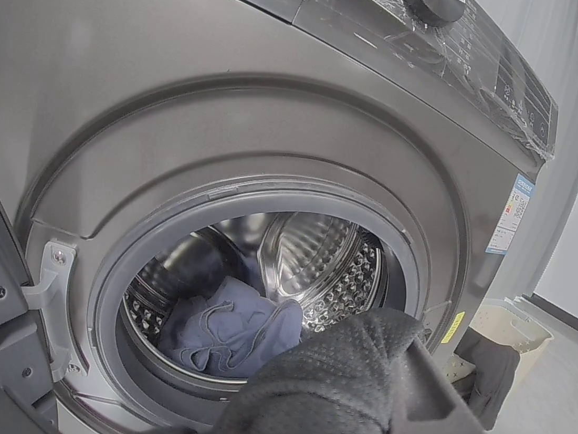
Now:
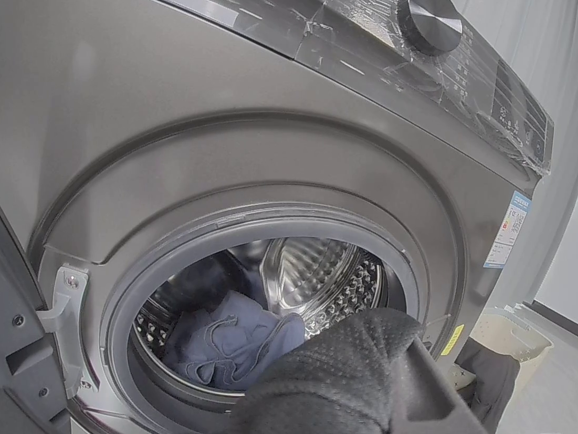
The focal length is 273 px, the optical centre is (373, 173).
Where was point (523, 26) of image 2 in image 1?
[526, 16]
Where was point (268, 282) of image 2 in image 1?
[265, 269]
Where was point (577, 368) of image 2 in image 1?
[575, 362]
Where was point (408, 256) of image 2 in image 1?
[408, 236]
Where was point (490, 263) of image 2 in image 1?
[492, 248]
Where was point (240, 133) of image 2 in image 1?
[235, 100]
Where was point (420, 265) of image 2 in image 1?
[421, 246]
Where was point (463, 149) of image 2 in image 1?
[466, 126]
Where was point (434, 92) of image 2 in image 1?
[436, 64]
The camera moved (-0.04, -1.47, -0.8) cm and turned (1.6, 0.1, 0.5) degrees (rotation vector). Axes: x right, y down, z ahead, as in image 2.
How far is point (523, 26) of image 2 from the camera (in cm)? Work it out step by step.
Match in image 1: (526, 16)
Lens distortion: too large to triangulate
Depth by eye ≈ 117.6 cm
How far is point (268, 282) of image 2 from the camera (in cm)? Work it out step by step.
Match in image 1: (265, 269)
Lens distortion: too large to triangulate
Depth by eye ≈ 49.9 cm
